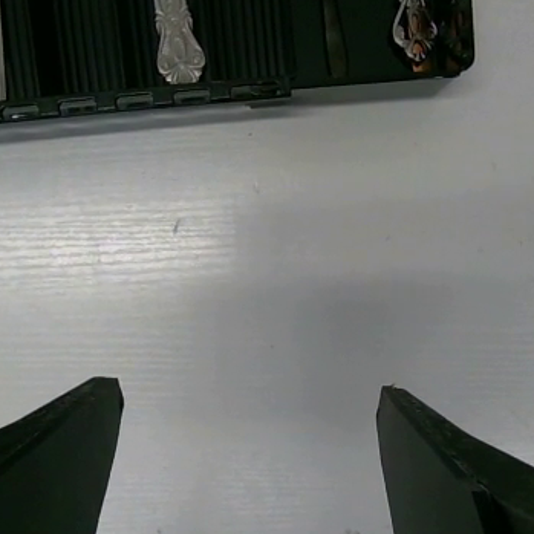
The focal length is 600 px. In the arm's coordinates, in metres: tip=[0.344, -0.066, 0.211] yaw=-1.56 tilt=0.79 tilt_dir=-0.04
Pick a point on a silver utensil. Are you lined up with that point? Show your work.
Silver utensil: at (179, 51)
Going straight down, the gripper lands at: (242, 324)
Gap right in the image ≈ -0.034 m
Gap up in the image ≈ 0.147 m
Image right, in the arm's axes = (cos(yaw), sin(yaw)) = (cos(-1.56), sin(-1.56)) = (0.011, -1.000)
Image up, in the arm's axes = (-sin(yaw), cos(yaw)) = (1.000, 0.011)
Move = gap right * image right + gap up * image up = -0.034 * (0.011, -1.000) + 0.147 * (1.000, 0.011) = (0.147, 0.036) m
Target = tip + move = (0.344, -0.066) + (0.147, 0.036) = (0.491, -0.030) m
Length of the move = sqrt(0.147^2 + 0.036^2) = 0.151 m
Lined up (within 0.02 m)? 0.151 >= 0.02, so no
